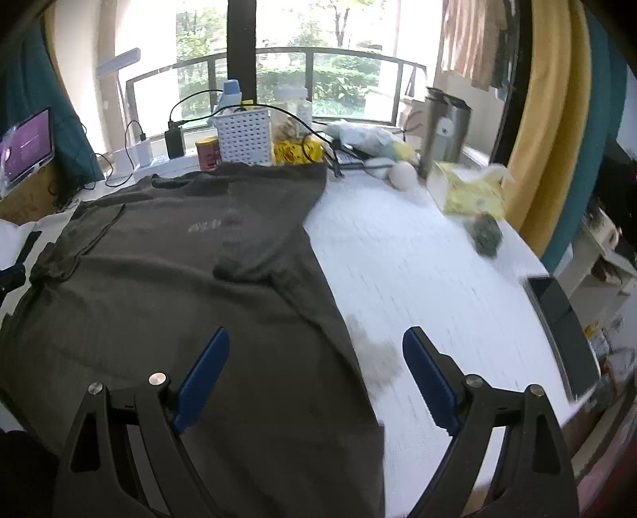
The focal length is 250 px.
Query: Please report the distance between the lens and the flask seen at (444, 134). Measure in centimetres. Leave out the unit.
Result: 31
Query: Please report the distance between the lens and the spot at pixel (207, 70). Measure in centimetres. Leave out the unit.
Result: 129
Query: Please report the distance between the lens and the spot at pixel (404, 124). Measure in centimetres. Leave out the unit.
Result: 170
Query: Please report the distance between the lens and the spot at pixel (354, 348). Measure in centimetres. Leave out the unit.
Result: 18
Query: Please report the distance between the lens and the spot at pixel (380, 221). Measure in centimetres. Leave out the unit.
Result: 29
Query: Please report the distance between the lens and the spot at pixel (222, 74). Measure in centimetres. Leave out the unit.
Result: 135
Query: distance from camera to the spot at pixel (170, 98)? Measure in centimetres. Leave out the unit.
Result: 137
